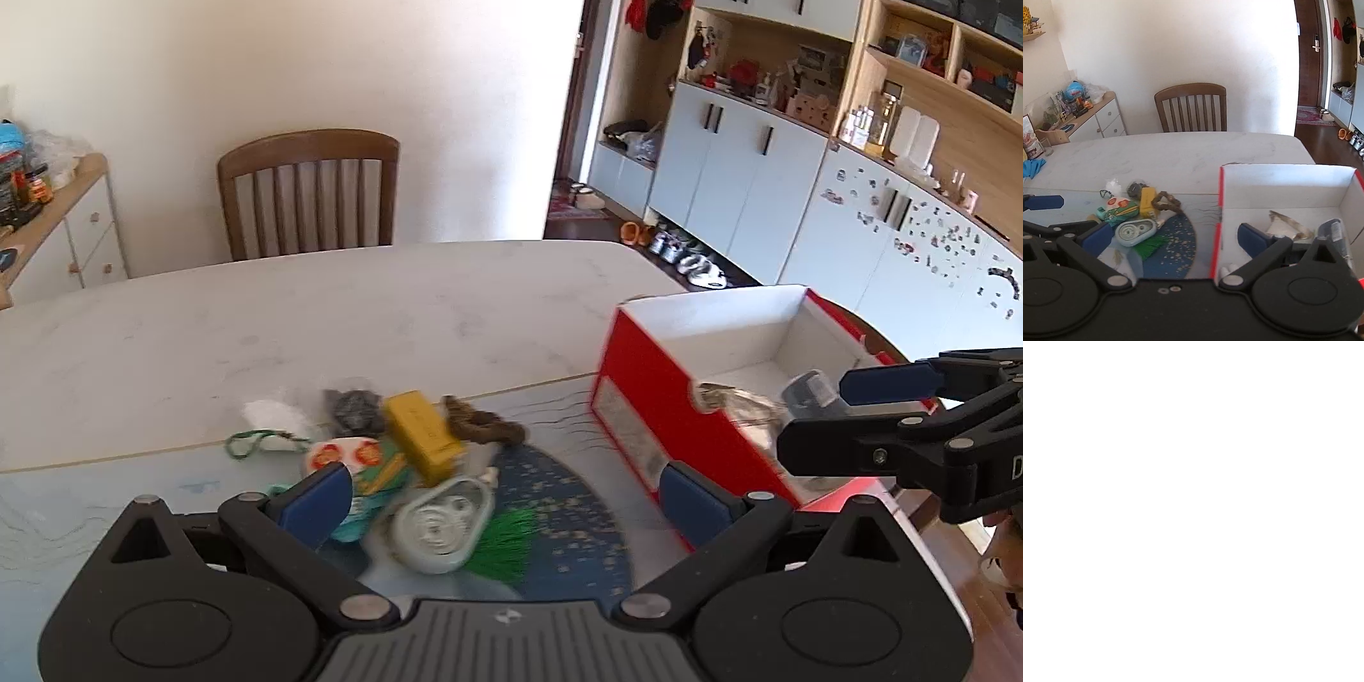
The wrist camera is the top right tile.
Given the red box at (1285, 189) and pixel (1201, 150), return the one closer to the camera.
The red box at (1285, 189) is in front.
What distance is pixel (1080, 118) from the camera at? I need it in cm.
It's roughly 97.2 cm from the lens.
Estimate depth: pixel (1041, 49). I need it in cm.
The camera is 81.6 cm from pixel (1041, 49).
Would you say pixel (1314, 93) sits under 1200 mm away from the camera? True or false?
false
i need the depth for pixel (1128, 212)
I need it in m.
I'd estimate 0.380 m.
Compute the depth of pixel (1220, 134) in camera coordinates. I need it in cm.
I'd estimate 64.1 cm.
